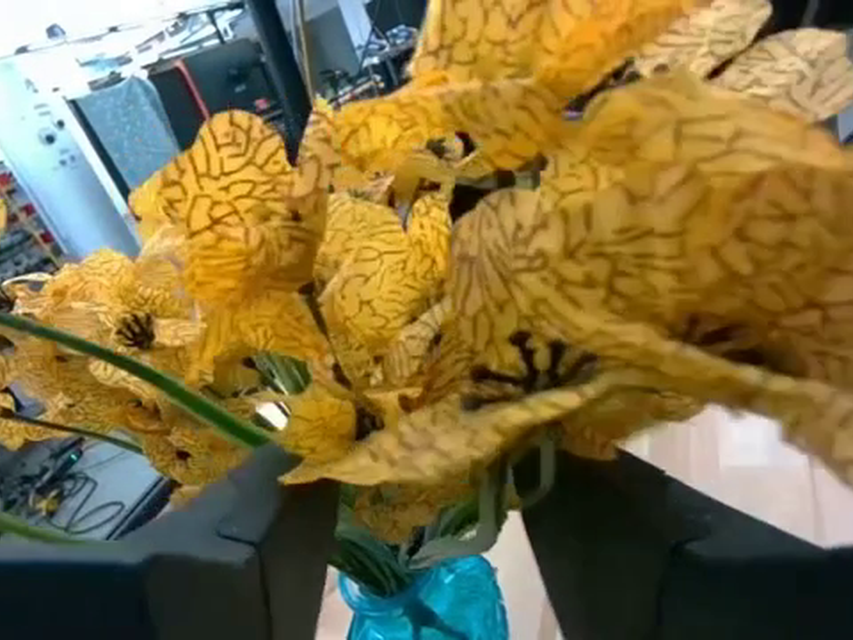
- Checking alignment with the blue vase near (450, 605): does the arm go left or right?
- I'd say right.
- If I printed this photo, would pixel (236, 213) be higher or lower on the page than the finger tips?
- In the photo, pixel (236, 213) appears higher than the finger tips.
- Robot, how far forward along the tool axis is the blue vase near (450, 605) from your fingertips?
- That'd be 9.4 cm.
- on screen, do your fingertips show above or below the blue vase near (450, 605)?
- The fingertips appear above the blue vase near (450, 605) in the picture.
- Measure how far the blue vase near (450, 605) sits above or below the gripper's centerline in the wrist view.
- The blue vase near (450, 605) is 14.1 cm down.
